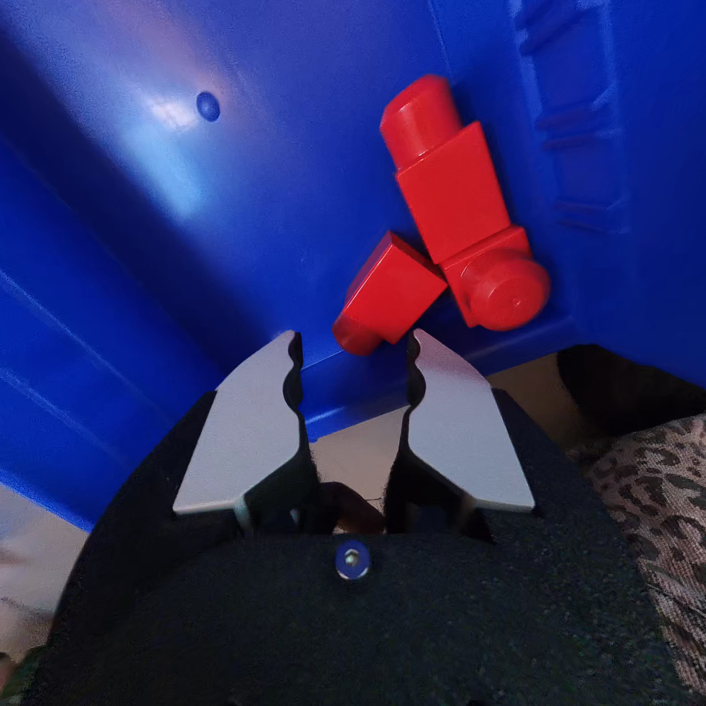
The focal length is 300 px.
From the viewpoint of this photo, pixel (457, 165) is 4 inches away.
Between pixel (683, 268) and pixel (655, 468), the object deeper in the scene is pixel (655, 468).
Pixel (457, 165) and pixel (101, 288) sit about 7 inches from each other.
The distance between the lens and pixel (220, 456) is 3 inches.
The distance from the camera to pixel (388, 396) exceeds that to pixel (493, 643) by 4 inches.
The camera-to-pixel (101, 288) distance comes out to 6 inches.
